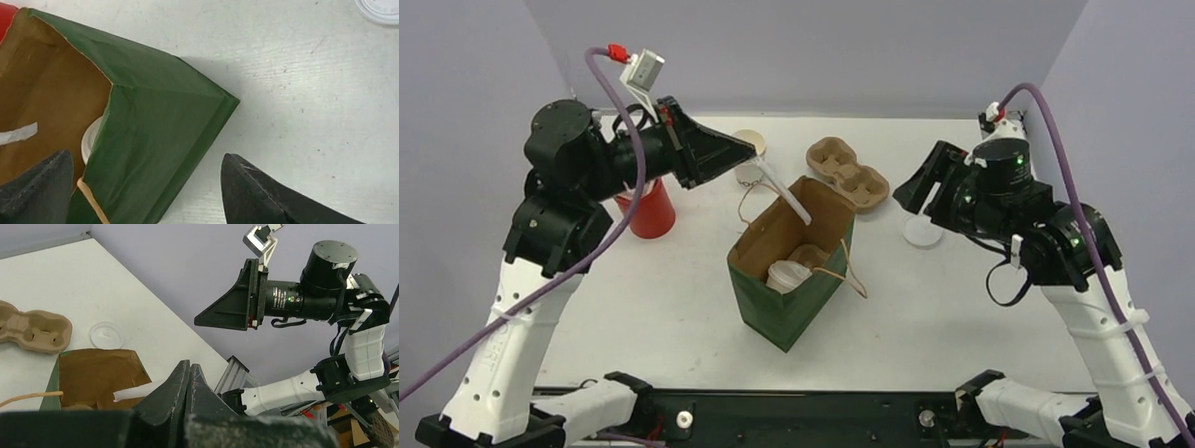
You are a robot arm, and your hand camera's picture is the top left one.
1. how much distance between gripper fingers and the open green bag seen at [164, 113]
Round it.
7 inches
